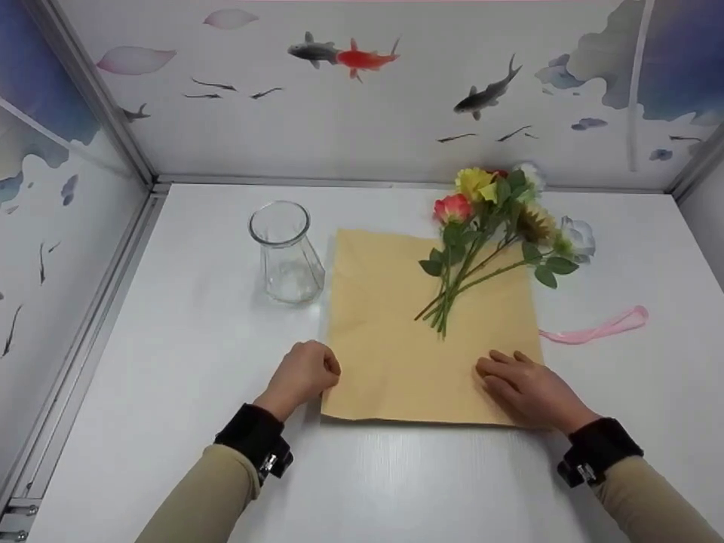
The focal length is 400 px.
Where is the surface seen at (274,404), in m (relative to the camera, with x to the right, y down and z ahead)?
(-0.104, 0.157, 0.479)

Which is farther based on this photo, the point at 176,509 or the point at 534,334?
the point at 534,334

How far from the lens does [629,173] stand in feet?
2.871

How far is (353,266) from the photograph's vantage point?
747mm

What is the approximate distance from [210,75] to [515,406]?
0.766 meters

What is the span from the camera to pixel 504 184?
782 mm

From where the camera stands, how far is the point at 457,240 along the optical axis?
30.34 inches

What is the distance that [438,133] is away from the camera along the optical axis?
0.818m

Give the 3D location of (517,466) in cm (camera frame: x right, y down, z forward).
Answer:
(22.6, 28.4, 57.8)

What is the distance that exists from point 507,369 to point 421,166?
48.5cm

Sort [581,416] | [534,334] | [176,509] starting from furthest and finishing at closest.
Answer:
1. [534,334]
2. [581,416]
3. [176,509]

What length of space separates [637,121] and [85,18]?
1015 millimetres

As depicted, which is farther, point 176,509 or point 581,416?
point 581,416

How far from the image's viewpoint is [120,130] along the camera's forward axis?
32.66 inches

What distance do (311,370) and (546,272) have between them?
0.493m

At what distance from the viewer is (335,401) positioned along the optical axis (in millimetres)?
603

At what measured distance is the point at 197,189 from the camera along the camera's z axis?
90.1cm

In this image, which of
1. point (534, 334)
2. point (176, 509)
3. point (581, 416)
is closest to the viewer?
point (176, 509)

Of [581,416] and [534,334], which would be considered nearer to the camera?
[581,416]

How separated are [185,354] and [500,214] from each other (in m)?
0.623

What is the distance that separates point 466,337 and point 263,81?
595 millimetres

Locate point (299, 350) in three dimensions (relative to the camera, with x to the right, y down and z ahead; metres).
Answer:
(-0.087, 0.110, 0.562)

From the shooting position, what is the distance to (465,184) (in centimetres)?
80.5
